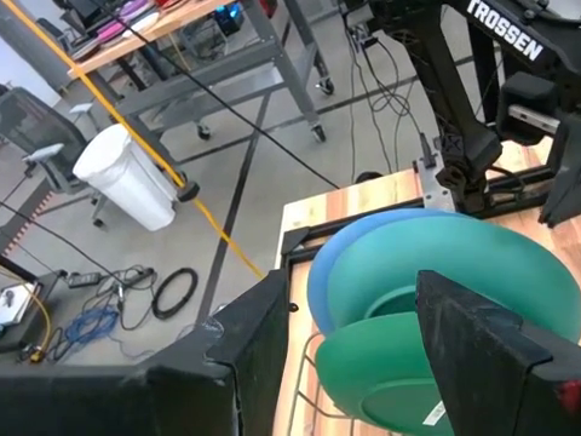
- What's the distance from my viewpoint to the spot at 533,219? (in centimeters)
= 61
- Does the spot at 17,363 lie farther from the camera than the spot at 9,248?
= No.
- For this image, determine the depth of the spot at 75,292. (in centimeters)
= 268
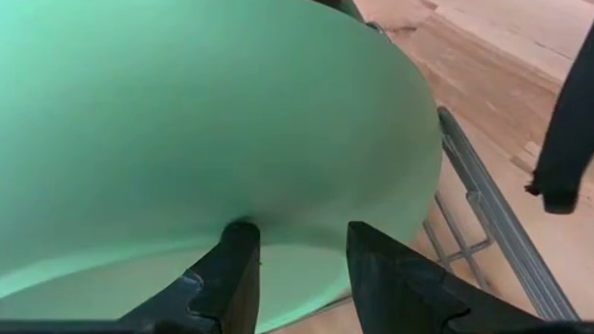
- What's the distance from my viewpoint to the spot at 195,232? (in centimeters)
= 10
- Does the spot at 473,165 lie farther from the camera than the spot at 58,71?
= Yes.
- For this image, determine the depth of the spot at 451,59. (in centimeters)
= 30
